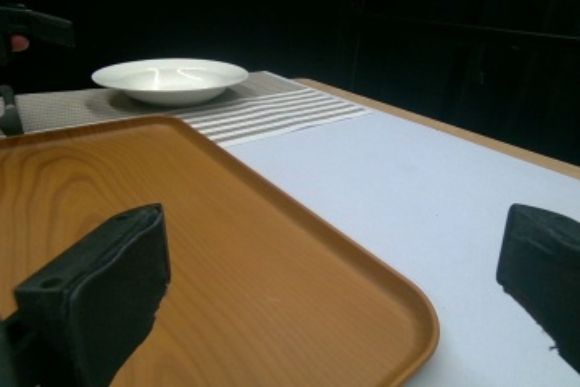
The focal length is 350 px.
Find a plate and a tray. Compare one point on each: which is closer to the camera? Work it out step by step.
Plate: pixel (169, 78), depth ~ 55.9 cm
Tray: pixel (121, 176), depth ~ 30.1 cm
Compare the depths: 30.1 < 55.9
Answer: tray
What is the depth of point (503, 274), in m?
0.086
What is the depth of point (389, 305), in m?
0.194
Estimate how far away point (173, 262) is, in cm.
21.3
